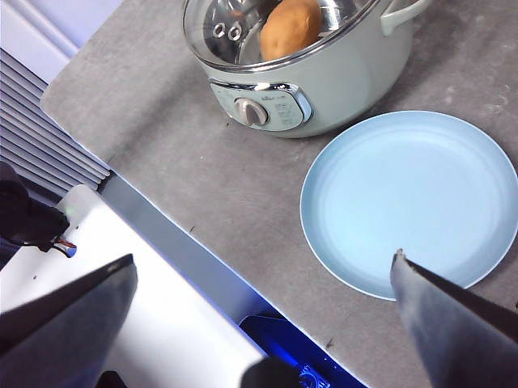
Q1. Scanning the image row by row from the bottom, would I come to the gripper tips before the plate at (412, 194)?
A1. Yes.

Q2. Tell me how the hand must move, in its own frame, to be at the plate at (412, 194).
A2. Right by 150 mm, down by 64 mm and forward by 231 mm.

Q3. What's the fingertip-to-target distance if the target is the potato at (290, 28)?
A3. 344 mm.

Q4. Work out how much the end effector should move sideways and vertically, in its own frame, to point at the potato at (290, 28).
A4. Right by 28 mm and up by 96 mm.

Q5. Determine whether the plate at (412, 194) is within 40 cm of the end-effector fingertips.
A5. Yes.

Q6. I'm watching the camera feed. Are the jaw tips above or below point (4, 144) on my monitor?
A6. Below.

